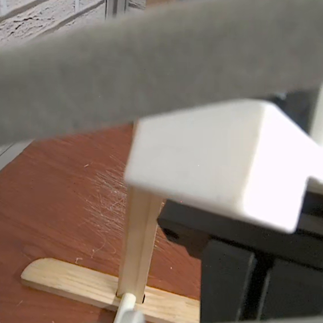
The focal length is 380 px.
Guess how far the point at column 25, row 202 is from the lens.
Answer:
484 millimeters
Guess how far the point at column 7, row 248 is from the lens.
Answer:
435 millimeters
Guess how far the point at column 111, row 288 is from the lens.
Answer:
407 millimeters
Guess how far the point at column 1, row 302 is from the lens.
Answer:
391 millimeters
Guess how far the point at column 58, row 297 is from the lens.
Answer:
404 millimeters
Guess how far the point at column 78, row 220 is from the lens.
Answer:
475 millimeters
